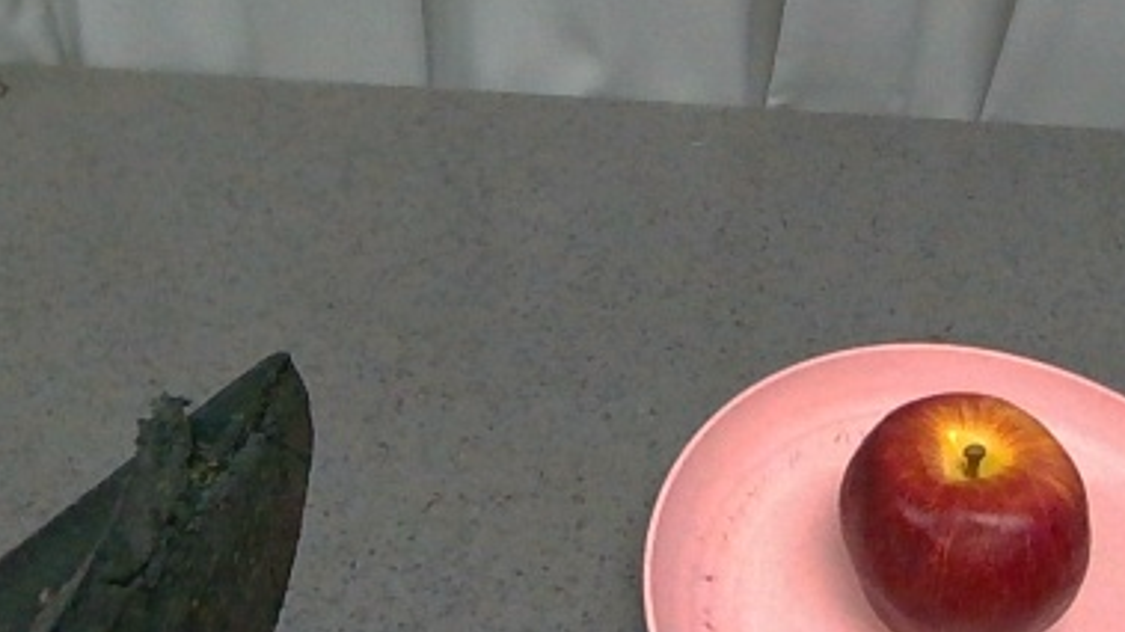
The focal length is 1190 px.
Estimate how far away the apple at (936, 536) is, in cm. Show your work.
Actual size ≈ 7.6 cm
Opposite edges: (859, 575), (1076, 466)
Size in the image = √((1076 − 859)² + (575 − 466)²) = 243 px
Distance from the camera = focal length × actual size ÷ size in the image = 1190 × 7.6 ÷ 243 = 37.2 cm
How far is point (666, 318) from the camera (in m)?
0.54
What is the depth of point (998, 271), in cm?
58.2
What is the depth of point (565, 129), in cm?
66.9
